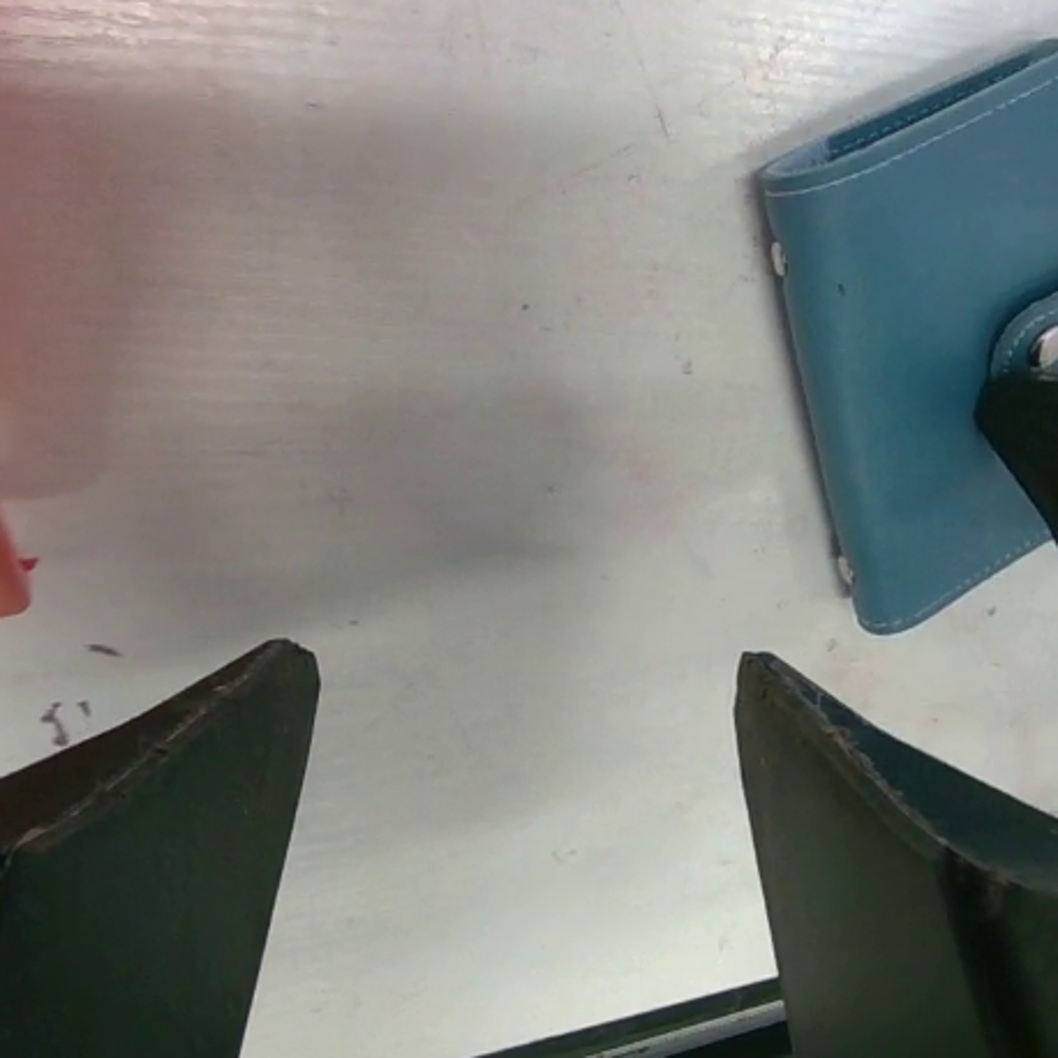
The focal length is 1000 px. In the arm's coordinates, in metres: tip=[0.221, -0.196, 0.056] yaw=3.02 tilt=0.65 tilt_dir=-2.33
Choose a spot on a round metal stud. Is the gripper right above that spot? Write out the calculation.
Round metal stud: at (1052, 345)
Where the gripper would land: (424, 556)
Offset right in the picture ~ 0.126 m
Offset up in the picture ~ 0.036 m
Picture right, in the arm's axes = (cos(yaw), sin(yaw)) = (cos(3.02), sin(3.02)) = (-0.993, 0.121)
Picture up, in the arm's axes = (-sin(yaw), cos(yaw)) = (-0.121, -0.993)
Move = offset right * picture right + offset up * picture up = 0.126 * (-0.993, 0.121) + 0.036 * (-0.121, -0.993) = (-0.129, -0.021) m
Target = tip + move = (0.221, -0.196) + (-0.129, -0.021) = (0.092, -0.217) m
Length of the move = sqrt((-0.129)**2 + (-0.021)**2) = 0.131 m
Lined up (within 0.02 m)? 0.131 >= 0.02, so no
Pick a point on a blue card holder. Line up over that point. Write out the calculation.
Blue card holder: at (950, 232)
Where the gripper would land: (424, 556)
Offset right in the picture ~ 0.099 m
Offset up in the picture ~ 0.058 m
Picture right, in the arm's axes = (cos(yaw), sin(yaw)) = (cos(3.02), sin(3.02)) = (-0.993, 0.121)
Picture up, in the arm's axes = (-sin(yaw), cos(yaw)) = (-0.121, -0.993)
Move = offset right * picture right + offset up * picture up = 0.099 * (-0.993, 0.121) + 0.058 * (-0.121, -0.993) = (-0.105, -0.046) m
Target = tip + move = (0.221, -0.196) + (-0.105, -0.046) = (0.116, -0.242) m
Length of the move = sqrt((-0.105)**2 + (-0.046)**2) = 0.115 m
Lined up before the move (within 0.02 m)? 0.115 >= 0.02, so no
